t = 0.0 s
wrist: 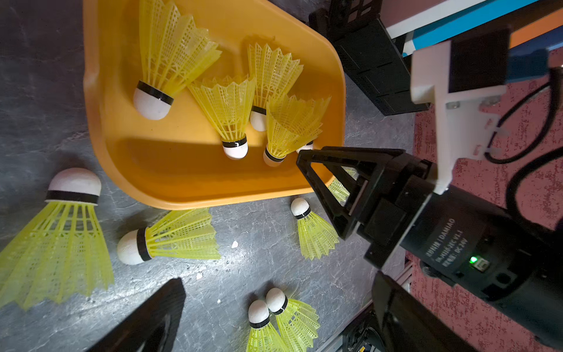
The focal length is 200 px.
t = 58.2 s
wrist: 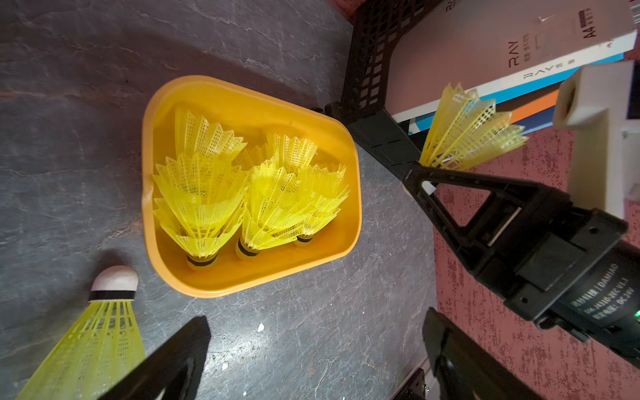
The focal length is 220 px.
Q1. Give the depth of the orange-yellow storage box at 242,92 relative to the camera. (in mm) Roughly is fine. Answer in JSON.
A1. {"value_mm": 198}

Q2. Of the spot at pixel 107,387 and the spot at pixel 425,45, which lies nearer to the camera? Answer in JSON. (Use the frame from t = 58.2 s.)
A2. {"value": "spot at pixel 107,387"}

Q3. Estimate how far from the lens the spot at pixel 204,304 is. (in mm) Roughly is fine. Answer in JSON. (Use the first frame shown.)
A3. {"value_mm": 226}

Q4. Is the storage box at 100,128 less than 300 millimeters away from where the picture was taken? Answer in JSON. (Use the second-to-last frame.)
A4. {"value": true}

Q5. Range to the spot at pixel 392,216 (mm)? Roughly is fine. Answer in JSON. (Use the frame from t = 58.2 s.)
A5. {"value_mm": 519}

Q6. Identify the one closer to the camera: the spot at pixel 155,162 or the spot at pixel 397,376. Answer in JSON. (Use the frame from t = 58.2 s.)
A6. {"value": "spot at pixel 155,162"}

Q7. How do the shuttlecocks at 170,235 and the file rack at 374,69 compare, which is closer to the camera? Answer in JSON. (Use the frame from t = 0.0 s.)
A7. {"value": "shuttlecocks"}

